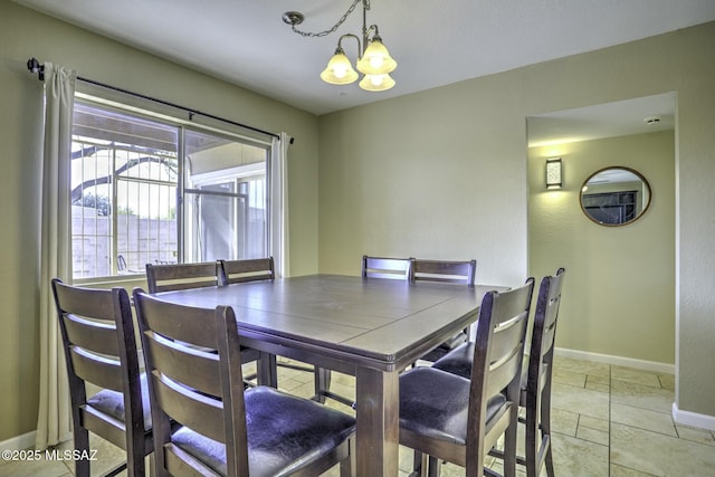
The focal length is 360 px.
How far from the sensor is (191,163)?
117 inches

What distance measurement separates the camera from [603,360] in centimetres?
328

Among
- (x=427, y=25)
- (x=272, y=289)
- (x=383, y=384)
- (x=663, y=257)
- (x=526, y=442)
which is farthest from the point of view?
(x=663, y=257)

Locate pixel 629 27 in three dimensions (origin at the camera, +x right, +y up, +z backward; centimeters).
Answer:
(176, 136, -230)

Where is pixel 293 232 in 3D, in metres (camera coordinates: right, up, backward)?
(-0.69, 0.06, -3.82)

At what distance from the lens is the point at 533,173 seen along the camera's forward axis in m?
3.57

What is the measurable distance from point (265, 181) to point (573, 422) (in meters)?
3.18

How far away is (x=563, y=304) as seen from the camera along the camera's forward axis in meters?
3.48

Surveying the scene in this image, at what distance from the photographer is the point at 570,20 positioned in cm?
224

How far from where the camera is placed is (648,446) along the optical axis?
1980mm

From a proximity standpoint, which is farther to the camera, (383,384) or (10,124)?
(10,124)

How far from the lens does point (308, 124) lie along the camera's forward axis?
4016 millimetres

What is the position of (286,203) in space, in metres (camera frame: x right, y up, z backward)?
(-0.70, 0.34, -3.54)

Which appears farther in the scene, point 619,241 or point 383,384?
point 619,241

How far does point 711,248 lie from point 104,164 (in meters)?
4.00

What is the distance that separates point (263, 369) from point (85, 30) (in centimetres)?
241

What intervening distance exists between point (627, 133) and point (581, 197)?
64 centimetres

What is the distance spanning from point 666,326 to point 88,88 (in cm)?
472

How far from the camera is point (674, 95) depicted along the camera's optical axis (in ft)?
7.78

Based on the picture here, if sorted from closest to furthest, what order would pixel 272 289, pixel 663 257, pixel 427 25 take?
pixel 272 289 < pixel 427 25 < pixel 663 257

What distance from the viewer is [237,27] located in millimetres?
2291

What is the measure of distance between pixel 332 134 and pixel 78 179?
2.41 metres

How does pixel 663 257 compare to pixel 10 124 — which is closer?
pixel 10 124
